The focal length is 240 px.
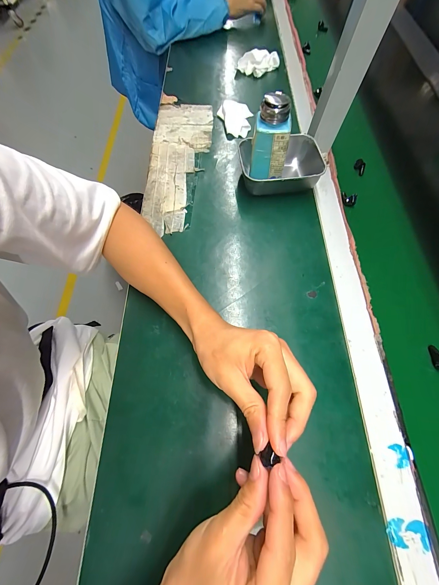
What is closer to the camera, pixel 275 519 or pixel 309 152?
pixel 275 519

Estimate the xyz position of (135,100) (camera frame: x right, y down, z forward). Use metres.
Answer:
(-0.301, -0.686, 0.870)

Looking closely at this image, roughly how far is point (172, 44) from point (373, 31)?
605mm

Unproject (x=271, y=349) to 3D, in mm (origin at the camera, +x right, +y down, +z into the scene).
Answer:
(43, 48, 204)

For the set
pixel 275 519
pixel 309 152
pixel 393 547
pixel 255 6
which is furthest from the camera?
pixel 255 6

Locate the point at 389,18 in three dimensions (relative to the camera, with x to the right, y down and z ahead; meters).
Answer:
(0.208, -0.338, 0.299)

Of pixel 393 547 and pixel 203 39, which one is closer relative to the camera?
pixel 393 547

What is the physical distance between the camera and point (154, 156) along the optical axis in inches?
18.21

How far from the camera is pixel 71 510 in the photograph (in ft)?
1.317

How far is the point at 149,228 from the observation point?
327 millimetres

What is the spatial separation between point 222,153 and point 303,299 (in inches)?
12.97

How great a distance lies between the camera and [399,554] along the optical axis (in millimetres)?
234

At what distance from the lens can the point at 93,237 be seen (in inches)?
11.64

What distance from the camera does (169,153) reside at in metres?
0.469

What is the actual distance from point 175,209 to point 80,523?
22.43 inches

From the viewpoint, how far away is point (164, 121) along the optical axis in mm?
513

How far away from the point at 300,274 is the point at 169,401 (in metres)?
0.250

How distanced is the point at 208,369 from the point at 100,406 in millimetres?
316

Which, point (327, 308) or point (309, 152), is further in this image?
point (309, 152)

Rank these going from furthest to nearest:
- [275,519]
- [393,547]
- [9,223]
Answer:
[393,547] > [9,223] > [275,519]

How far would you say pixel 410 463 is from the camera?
266 mm

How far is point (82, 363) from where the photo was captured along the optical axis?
42.4 cm

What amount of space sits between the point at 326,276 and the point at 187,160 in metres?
0.334
